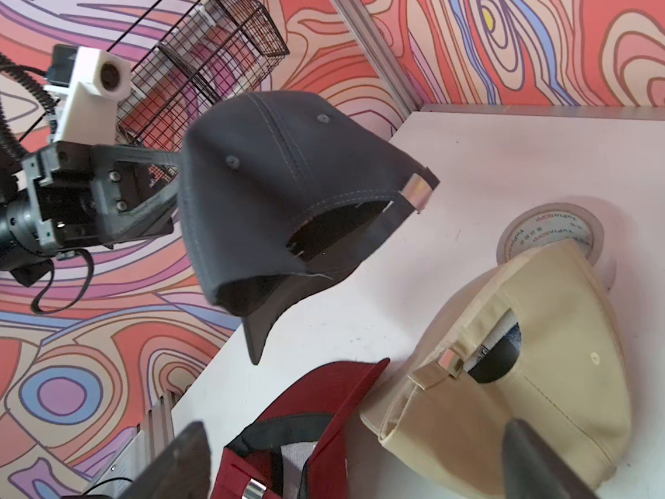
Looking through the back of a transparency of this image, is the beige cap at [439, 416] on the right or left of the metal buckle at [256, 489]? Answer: Left
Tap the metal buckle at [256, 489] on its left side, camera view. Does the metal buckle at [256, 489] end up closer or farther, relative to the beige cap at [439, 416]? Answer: Closer
